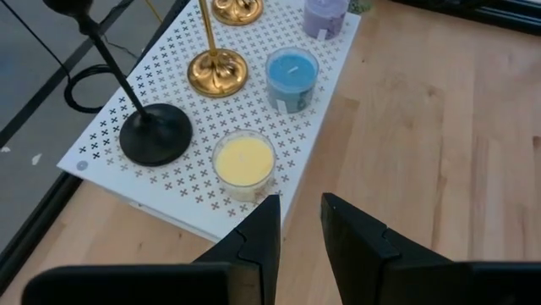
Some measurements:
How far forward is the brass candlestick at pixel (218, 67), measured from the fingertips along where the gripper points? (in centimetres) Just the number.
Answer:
20.8
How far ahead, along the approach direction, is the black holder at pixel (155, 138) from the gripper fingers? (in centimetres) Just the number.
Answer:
14.2
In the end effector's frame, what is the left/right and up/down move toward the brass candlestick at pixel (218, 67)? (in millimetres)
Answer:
left: 69 and up: 44
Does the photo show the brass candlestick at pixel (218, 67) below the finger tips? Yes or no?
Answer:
no
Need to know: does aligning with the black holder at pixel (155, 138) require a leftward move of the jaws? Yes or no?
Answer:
yes
